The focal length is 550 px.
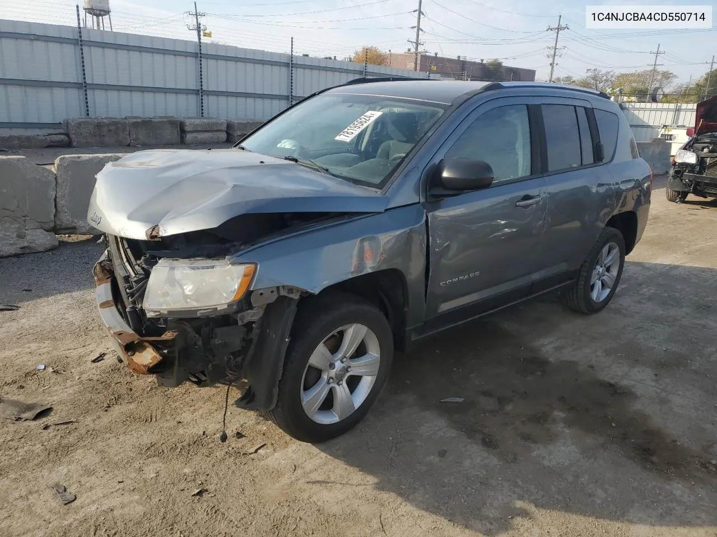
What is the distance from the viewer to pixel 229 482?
2762 mm

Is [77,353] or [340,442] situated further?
[77,353]

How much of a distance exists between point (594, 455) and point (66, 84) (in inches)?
597

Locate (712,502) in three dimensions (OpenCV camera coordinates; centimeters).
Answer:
(183, 121, 282)

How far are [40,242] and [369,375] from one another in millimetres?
4455

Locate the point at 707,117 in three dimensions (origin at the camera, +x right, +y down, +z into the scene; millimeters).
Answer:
(7366, -3189, 11570)

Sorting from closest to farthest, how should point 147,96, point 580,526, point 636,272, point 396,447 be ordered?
point 580,526 < point 396,447 < point 636,272 < point 147,96

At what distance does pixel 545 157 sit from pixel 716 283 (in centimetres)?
365

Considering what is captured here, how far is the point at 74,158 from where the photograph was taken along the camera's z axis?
6051 millimetres

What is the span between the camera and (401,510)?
264cm

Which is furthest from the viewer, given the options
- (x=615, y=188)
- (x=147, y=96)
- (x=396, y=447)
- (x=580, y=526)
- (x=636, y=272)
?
(x=147, y=96)

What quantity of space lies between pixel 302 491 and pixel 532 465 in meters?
1.27

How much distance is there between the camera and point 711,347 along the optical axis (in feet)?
15.3

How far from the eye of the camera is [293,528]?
2.50 meters

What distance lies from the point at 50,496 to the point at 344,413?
1.49 m

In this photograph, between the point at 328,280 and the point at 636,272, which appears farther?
the point at 636,272

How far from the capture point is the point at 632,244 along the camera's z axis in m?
5.49

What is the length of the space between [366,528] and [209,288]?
4.34 feet

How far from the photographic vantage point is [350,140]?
3.60 metres

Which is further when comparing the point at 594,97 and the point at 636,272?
the point at 636,272

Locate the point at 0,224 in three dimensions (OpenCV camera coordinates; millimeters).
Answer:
(-3668, -451, 5617)

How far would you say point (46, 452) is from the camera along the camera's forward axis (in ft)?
9.42

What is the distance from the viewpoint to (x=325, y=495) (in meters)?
2.72
